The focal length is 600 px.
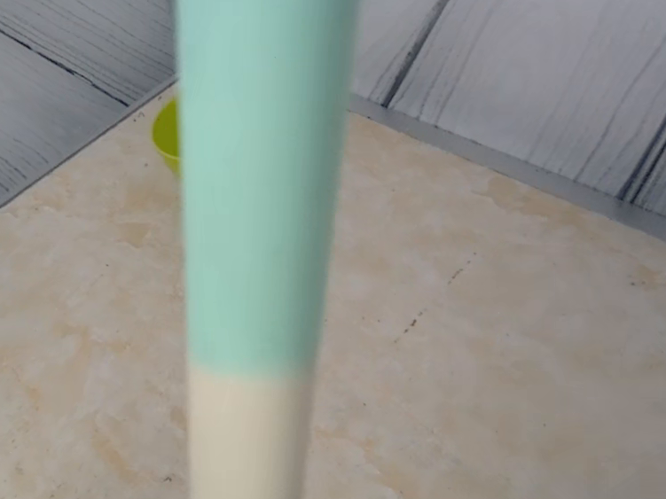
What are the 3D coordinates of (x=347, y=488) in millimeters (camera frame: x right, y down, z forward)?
(8, 133, 341)

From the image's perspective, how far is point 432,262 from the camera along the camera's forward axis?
46.0 cm

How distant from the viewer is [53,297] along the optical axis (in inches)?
18.75

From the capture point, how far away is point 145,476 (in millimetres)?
355

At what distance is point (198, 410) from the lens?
44 mm

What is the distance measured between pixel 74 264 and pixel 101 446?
0.18 m

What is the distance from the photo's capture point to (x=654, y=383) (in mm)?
375

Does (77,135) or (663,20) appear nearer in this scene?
(663,20)

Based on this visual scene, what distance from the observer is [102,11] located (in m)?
0.66

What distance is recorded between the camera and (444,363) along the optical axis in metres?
0.40

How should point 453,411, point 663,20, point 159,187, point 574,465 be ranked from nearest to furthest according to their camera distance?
point 574,465 → point 453,411 → point 663,20 → point 159,187

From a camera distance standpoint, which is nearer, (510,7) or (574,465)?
(574,465)

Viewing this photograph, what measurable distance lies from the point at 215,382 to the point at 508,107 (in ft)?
1.66

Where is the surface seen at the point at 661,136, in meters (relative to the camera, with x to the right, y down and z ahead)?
(0.208, -0.061, 0.454)

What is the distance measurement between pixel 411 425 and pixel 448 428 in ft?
0.07

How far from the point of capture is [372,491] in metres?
0.34

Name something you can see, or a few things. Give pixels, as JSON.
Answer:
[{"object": "green bowl", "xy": [168, 135]}]

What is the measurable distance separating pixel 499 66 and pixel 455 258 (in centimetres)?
14.6
